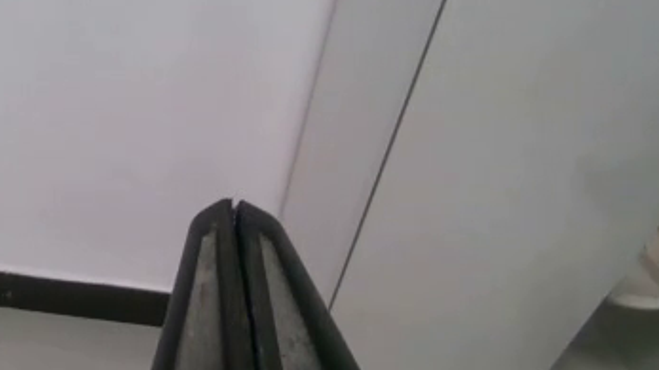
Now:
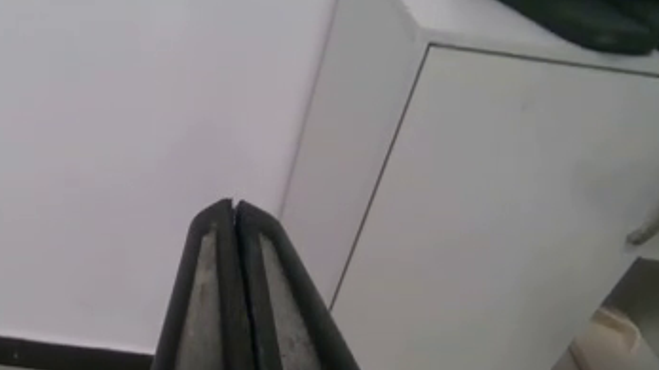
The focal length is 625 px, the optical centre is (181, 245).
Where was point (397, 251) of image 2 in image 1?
[464, 81]
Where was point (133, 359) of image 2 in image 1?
[137, 297]
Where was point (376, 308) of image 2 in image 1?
[434, 165]
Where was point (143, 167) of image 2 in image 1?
[150, 59]
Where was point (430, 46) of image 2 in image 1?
out of view
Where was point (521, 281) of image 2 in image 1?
[609, 127]
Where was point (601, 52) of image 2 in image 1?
out of view
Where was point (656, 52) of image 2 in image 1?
out of view
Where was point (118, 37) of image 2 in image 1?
out of view
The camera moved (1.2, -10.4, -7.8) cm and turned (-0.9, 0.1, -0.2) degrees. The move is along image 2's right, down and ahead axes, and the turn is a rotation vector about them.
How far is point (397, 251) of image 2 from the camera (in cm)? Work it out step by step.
In image 1: (464, 81)
Lens distortion: small
Without the rotation = (464, 81) rotated by (0.9, -0.1, 0.2) degrees = (464, 72)
Disparity in y = 72 - 251 = -179 px
Pixels from centre = 72 - 245 = -173 px
Depth = (focal length * move down - pixels from centre * move ahead) / disparity = (625 * (-10.4) - (-173) * (-7.8)) / (-179) = (-6500 - 1349.4) / (-179) = -7849.4 / (-179) = 43.9 cm
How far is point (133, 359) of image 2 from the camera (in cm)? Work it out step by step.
In image 1: (137, 297)
Lens distortion: small
Without the rotation = (137, 297) rotated by (0.9, -0.1, 0.2) degrees = (136, 287)
Disparity in y = 287 - 359 = -72 px
Pixels from centre = 287 - 245 = 42 px
Depth = (focal length * move down - pixels from centre * move ahead) / disparity = (625 * (-10.4) - 42 * (-7.8)) / (-72) = (-6500 - (-327.6)) / (-72) = -6172.4 / (-72) = 85.7 cm
